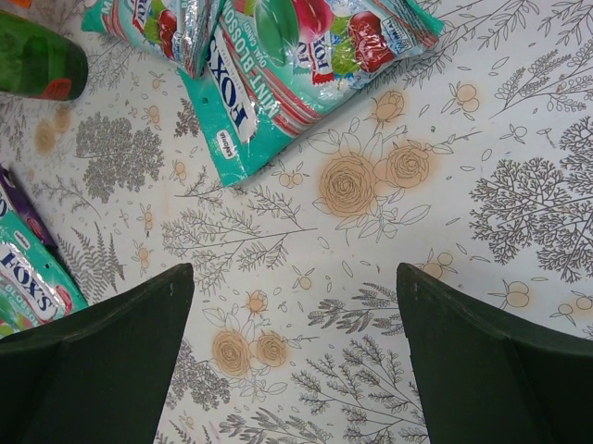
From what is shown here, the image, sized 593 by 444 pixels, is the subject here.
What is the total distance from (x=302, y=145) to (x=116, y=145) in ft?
0.668

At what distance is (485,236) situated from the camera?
20.9cm

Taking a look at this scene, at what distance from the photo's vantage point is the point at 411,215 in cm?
22.7

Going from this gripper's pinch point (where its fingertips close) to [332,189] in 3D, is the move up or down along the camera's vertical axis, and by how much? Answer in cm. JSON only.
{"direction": "up", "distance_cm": 4.5}

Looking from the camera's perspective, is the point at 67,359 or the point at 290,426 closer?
the point at 67,359

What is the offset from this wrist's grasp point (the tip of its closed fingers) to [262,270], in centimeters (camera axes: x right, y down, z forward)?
(-2.5, 1.5, 13.4)

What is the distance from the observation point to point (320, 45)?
0.703 feet

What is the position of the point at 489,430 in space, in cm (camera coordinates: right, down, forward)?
(4.1, 4.4, 7.7)

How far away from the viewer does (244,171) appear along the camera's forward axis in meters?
0.267

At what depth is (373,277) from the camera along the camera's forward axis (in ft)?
0.794

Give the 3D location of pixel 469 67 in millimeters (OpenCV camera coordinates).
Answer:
(98, -90, 205)

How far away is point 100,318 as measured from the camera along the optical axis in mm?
87

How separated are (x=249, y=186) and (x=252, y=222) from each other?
0.028 metres

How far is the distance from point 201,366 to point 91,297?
0.526 ft

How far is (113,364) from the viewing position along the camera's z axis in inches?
3.37

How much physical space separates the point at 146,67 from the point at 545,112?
31.0 centimetres

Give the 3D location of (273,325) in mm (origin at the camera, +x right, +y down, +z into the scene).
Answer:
(-18, 77, 282)

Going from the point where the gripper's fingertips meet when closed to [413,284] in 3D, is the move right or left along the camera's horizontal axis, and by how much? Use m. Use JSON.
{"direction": "right", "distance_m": 0.042}

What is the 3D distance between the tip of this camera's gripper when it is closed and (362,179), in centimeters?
11.3

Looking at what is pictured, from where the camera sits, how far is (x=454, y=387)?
0.094 m

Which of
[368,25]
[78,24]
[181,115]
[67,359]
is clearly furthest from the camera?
[78,24]

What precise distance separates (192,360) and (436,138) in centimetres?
27.2

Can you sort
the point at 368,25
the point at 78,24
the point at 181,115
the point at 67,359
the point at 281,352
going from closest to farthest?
1. the point at 67,359
2. the point at 368,25
3. the point at 281,352
4. the point at 181,115
5. the point at 78,24

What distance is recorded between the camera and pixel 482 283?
0.211 m

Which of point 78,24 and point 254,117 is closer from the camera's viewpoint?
point 254,117

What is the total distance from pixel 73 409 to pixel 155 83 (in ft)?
1.016

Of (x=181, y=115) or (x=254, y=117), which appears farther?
(x=181, y=115)
